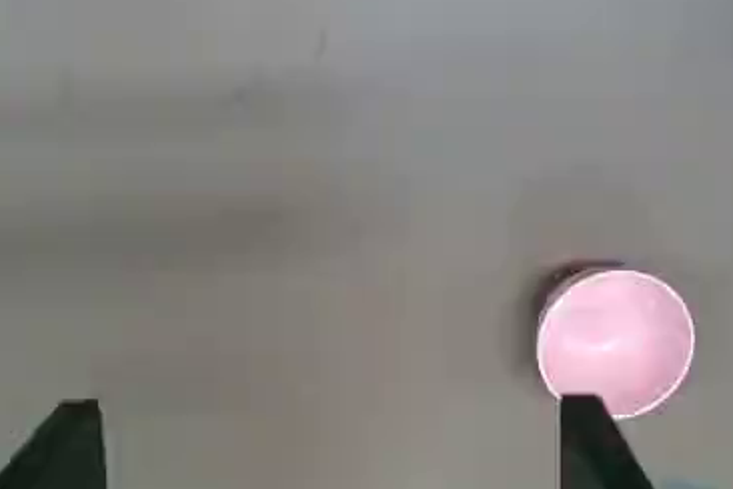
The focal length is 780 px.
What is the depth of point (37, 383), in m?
0.618
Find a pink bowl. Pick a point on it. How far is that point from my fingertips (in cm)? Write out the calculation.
Where the fingertips would meet: at (338, 401), depth ≈ 15.6 cm
Pink bowl: at (615, 327), depth ≈ 59.2 cm
Ahead = object depth − fingertip depth = 59.2 − 15.6 = 43.6 cm
Right of the fingertips ≈ 18.8 cm
Down from the fingertips ≈ 9.7 cm
Total distance = √(ahead² + right² + down²) = √(43.6² + 18.8² + 9.7²) = 48.5 cm
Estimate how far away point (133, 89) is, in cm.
58.3
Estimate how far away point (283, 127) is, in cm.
58.9
